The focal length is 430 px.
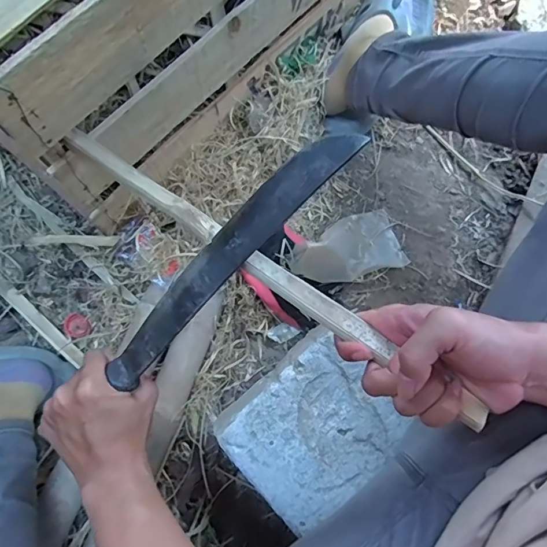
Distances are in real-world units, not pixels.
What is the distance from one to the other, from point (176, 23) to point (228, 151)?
21.5cm

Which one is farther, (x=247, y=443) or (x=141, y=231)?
(x=141, y=231)

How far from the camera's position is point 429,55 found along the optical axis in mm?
513

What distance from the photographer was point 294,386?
1.575ft

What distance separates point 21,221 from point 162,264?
0.735ft

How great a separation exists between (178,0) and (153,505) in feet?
1.37

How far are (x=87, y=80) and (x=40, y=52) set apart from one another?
0.06 m

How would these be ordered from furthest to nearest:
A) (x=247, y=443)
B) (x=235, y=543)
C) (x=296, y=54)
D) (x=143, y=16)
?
1. (x=296, y=54)
2. (x=235, y=543)
3. (x=247, y=443)
4. (x=143, y=16)

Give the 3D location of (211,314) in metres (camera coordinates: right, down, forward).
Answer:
(-0.082, 0.055, 0.571)

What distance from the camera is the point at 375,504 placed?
1.159ft

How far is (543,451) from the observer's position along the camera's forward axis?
305mm

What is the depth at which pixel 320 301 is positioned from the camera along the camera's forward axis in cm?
33.1

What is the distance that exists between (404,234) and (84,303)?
0.47m

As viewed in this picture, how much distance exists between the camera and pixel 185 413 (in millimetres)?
557

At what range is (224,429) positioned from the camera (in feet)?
1.52

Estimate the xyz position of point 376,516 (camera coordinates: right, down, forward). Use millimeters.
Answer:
(81, 191, 341)

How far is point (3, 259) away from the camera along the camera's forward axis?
598 millimetres

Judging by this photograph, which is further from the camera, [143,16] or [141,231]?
[141,231]

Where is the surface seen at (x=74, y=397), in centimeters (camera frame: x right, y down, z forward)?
(-16.4, 10.2, 35.7)

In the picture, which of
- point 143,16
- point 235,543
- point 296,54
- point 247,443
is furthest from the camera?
point 296,54

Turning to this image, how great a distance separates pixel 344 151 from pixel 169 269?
13.51 inches

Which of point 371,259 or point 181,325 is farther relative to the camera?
point 371,259

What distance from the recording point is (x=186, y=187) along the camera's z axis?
593mm
